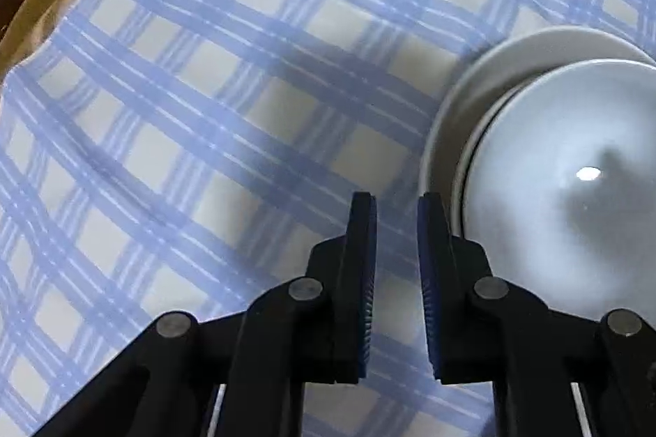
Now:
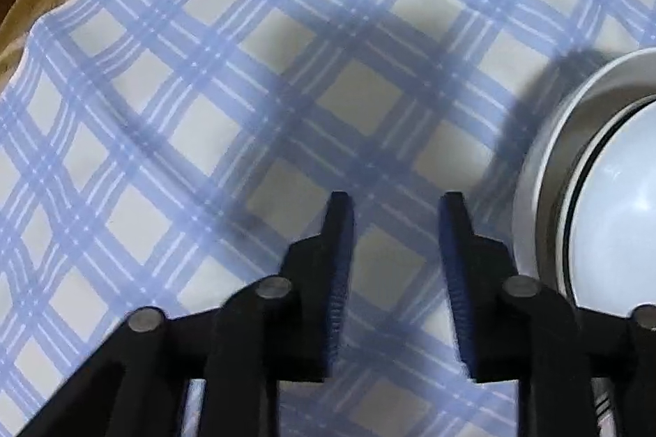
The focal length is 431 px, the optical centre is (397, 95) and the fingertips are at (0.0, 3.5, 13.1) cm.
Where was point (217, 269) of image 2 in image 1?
[172, 276]
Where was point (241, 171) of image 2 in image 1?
[185, 186]
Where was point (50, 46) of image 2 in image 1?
[21, 93]
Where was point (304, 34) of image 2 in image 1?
[231, 60]
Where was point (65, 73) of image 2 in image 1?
[35, 115]
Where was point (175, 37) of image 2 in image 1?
[124, 74]
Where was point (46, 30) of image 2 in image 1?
[17, 79]
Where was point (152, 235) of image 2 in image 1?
[114, 250]
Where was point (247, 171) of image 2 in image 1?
[190, 186]
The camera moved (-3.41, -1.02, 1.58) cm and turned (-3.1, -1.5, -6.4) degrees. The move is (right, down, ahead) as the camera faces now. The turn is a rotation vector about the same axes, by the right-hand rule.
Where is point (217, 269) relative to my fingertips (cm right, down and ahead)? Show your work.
Match in image 1: (172, 276)
Lens distortion: too large to triangulate
Depth by eye ≈ 16.2 cm
Right of the camera ≈ -7.7 cm
Down from the camera ≈ 7.4 cm
From the fingertips = (right, down, depth) − fingertips = (-7.7, 7.4, 16.2) − (0.0, 3.5, 13.1) = (-7.7, 3.9, 3.1) cm
Between the fingers? no
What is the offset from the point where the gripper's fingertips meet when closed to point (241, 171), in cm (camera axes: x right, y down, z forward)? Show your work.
Match in image 1: (185, 186)
Lens distortion: too large to triangulate
Depth by eye ≈ 17.6 cm
Right of the camera ≈ -6.7 cm
Down from the camera ≈ 3.3 cm
From the fingertips = (right, down, depth) − fingertips = (-6.7, 3.3, 17.6) − (0.0, 3.5, 13.1) = (-6.7, -0.2, 4.5) cm
Between the fingers? no
